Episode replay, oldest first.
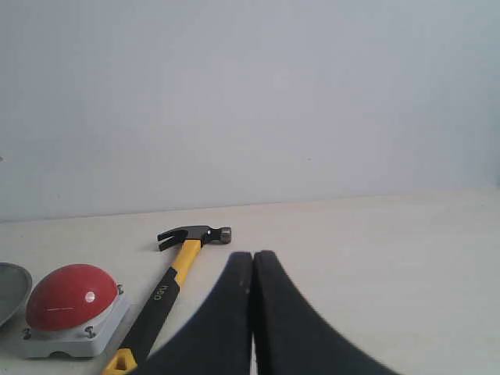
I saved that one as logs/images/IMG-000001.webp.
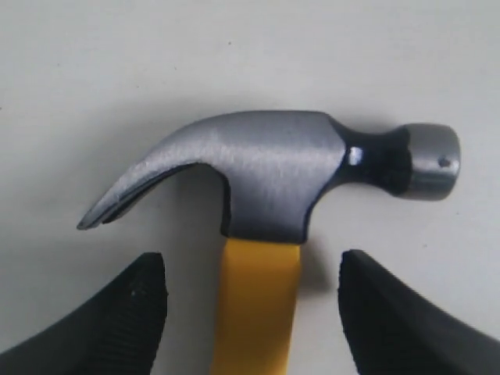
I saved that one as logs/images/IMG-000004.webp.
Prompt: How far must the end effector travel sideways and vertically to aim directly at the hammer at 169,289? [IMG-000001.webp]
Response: 9.4 cm to the left, 21.7 cm down

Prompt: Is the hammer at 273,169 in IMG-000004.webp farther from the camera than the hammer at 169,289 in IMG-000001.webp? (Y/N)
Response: N

